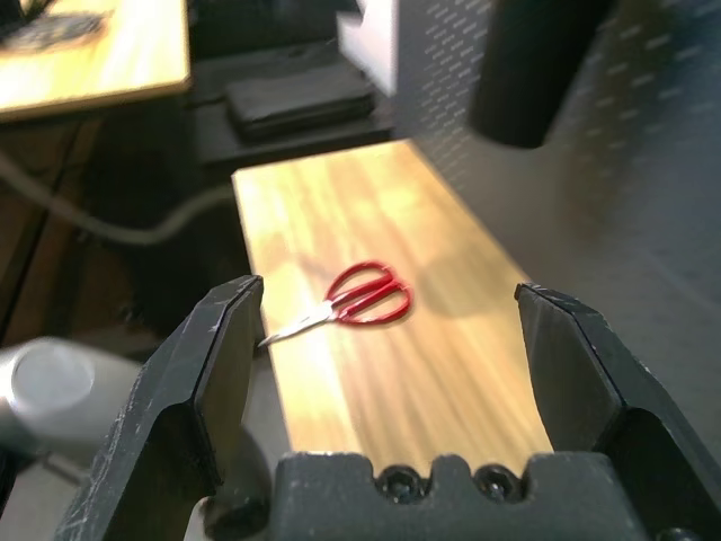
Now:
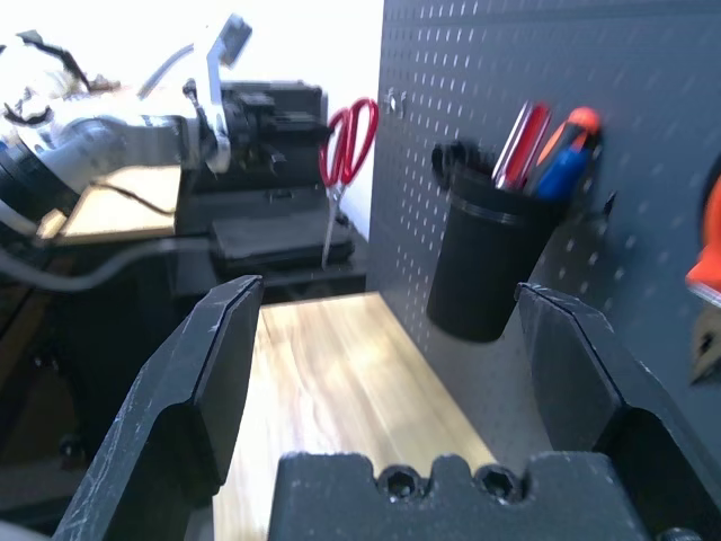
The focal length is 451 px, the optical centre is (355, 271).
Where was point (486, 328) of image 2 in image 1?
[529, 130]
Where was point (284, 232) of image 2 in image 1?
[302, 89]
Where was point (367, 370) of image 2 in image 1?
[400, 212]
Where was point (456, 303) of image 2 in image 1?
[498, 104]
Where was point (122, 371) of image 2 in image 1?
[161, 240]
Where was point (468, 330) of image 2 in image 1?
[509, 134]
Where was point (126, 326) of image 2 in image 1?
[158, 195]
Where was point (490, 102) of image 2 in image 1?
out of view
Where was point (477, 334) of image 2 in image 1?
[520, 140]
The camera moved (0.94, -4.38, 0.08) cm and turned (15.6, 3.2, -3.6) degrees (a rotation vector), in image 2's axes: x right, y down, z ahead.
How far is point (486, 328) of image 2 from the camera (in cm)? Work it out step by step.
Match in image 1: (529, 130)
Lens distortion: small
With the camera's turn undone = (529, 130) rotated by (-15.6, -3.2, 3.6) degrees = (498, 268)
Disparity in y = 268 - 328 = -60 px
Pixels from centre = 268 - 271 = -3 px
Depth = (focal length * move down - pixels from centre * move ahead) / disparity = (451 * (-4.38) - (-3) * 0.08) / (-60) = (-1975.38 - (-0.24)) / (-60) = -1975.14 / (-60) = 32.9 cm
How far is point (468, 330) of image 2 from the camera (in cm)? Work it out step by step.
Match in image 1: (509, 134)
Lens distortion: small
With the camera's turn undone = (509, 134) rotated by (-15.6, -3.2, 3.6) degrees = (480, 270)
Disparity in y = 270 - 330 = -60 px
Pixels from centre = 270 - 271 = -1 px
Depth = (focal length * move down - pixels from centre * move ahead) / disparity = (451 * (-4.38) - (-1) * 0.08) / (-60) = (-1975.38 - (-0.08)) / (-60) = -1975.3 / (-60) = 32.9 cm
